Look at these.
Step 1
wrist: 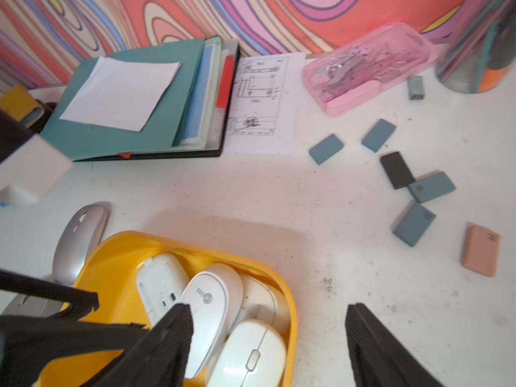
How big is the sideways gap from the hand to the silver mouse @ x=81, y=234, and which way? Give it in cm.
28.3 left
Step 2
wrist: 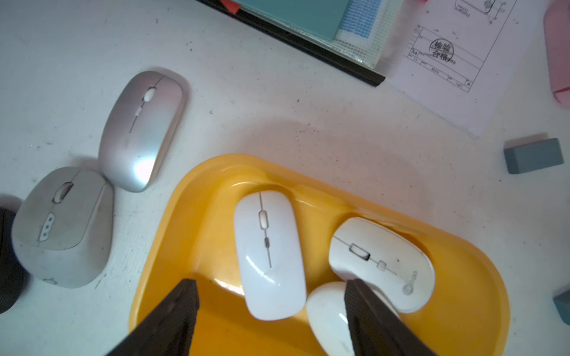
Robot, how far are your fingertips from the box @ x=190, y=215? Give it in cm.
11.2
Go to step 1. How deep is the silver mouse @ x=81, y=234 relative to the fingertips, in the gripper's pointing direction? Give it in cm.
19.3
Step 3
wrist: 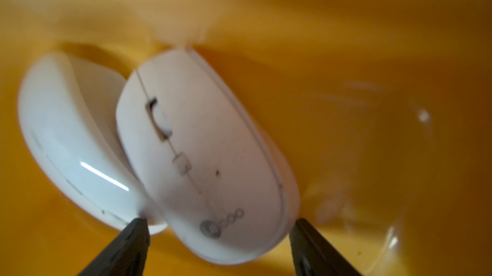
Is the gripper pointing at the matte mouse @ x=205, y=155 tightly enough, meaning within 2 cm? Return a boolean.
false
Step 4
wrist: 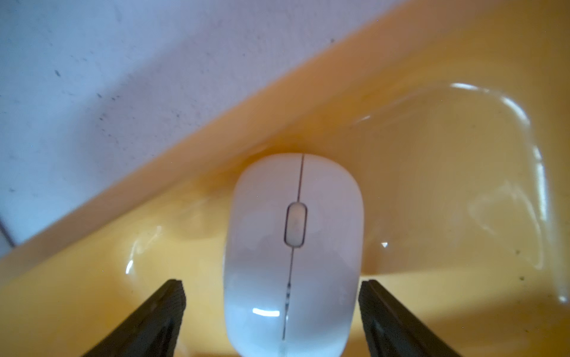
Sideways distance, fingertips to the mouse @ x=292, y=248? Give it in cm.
0.6 right
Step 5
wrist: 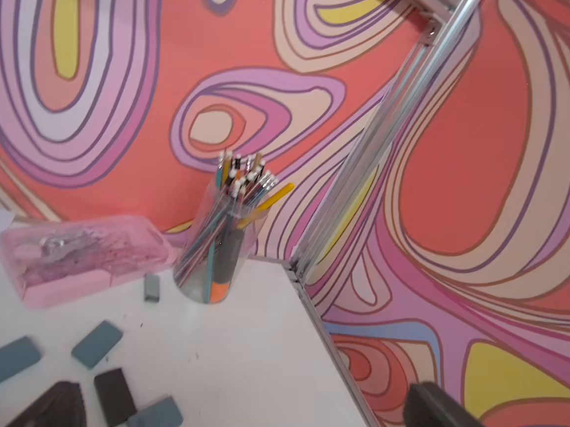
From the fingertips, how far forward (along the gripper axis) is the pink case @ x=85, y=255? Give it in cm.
27.7
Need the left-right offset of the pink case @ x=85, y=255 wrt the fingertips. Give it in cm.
20.5 left
